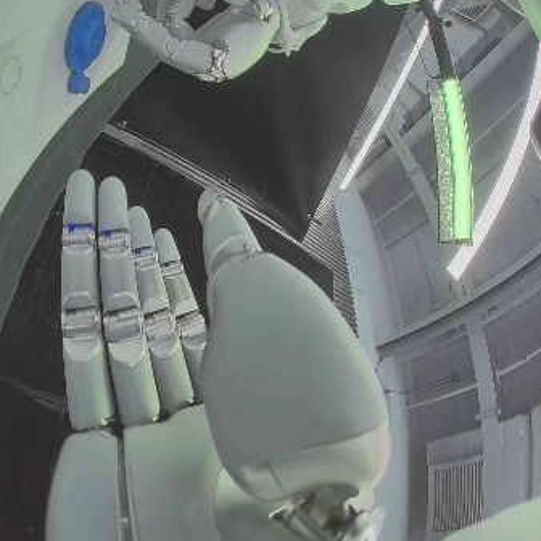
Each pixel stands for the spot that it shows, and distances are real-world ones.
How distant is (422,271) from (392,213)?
80.7 cm

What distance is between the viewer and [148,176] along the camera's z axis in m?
0.75

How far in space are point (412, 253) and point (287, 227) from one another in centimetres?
205.2

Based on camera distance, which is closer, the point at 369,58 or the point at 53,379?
the point at 53,379

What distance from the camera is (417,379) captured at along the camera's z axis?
2.10 metres

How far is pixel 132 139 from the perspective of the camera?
2.693ft

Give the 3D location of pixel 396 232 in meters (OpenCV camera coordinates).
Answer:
(1.749, -0.408, 2.749)

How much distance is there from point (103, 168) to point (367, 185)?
3343 mm

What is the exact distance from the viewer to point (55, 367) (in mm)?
427

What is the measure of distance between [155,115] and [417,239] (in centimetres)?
300.8

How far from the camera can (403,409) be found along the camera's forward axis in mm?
1814

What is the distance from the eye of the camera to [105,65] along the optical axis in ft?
0.64

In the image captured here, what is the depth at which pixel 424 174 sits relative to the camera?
2.11 meters

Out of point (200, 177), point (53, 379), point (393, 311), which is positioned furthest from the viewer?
point (393, 311)

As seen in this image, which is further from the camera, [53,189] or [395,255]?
[395,255]

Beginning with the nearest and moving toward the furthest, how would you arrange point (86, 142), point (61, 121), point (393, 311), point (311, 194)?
point (61, 121) → point (86, 142) → point (311, 194) → point (393, 311)

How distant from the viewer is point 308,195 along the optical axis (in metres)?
1.43

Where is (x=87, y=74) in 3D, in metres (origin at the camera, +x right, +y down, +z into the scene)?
(-0.217, -0.200, 0.163)

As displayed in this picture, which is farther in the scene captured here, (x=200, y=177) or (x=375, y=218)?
(x=375, y=218)

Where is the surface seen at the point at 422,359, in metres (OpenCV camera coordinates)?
(1.777, 0.801, 2.132)

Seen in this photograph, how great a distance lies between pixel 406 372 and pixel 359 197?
1.96 m

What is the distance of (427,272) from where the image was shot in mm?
2330

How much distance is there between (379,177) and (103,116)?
348.0 centimetres
